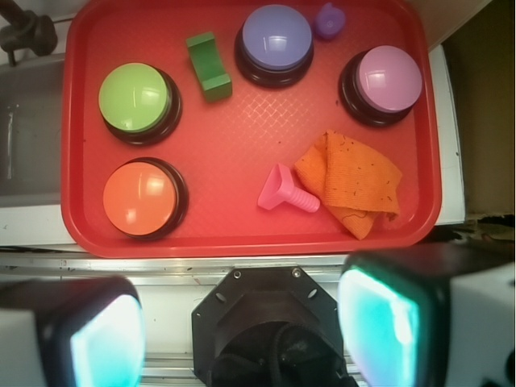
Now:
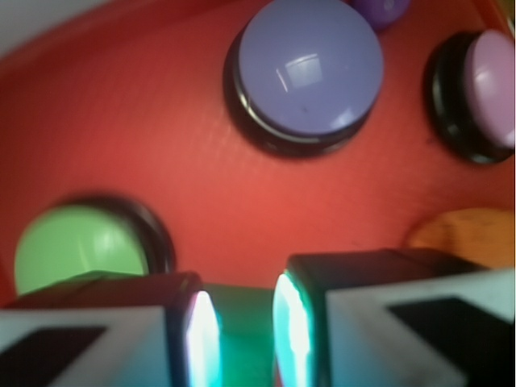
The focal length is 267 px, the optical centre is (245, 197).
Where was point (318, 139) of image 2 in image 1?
[274, 75]
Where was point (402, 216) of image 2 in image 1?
[312, 138]
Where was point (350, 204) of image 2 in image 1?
[285, 121]
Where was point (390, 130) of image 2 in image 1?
[318, 92]
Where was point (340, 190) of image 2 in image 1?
[282, 112]
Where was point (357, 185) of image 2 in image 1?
[292, 113]
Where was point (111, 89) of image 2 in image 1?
[188, 30]
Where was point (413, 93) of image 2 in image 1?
[337, 78]
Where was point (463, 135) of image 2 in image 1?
[355, 103]
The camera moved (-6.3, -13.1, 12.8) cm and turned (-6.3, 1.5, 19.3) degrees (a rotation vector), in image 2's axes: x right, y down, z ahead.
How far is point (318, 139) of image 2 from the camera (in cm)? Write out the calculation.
In image 1: (274, 75)
Lens distortion: small
Corrected for the turn = (274, 75) rotated by (6.3, -1.5, -19.3) degrees = (219, 36)
Parallax in y = 36 - 139 = -103 px
Pixels from centre = 36 - 197 = -161 px
Depth = (focal length · move down - pixels from centre · move ahead) / parallax = (267 · (-13.1) - (-161) · 12.8) / (-103) = (-3497.7 - (-2060.8)) / (-103) = -1436.9 / (-103) = 14.0 cm
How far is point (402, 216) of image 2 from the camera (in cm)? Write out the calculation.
In image 1: (312, 138)
Lens distortion: small
Corrected for the turn = (312, 138) rotated by (6.3, -1.5, -19.3) degrees = (278, 89)
Parallax in y = 89 - 216 = -127 px
Pixels from centre = 89 - 197 = -108 px
Depth = (focal length · move down - pixels from centre · move ahead) / parallax = (267 · (-13.1) - (-108) · 12.8) / (-127) = (-3497.7 - (-1382.4)) / (-127) = -2115.3 / (-127) = 16.7 cm
